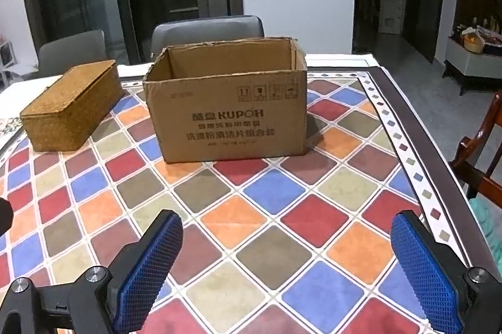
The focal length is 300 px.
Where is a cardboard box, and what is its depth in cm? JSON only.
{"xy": [218, 99], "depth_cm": 39.9}
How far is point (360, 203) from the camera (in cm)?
38.8
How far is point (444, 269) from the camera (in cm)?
7.3
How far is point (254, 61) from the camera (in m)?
0.52
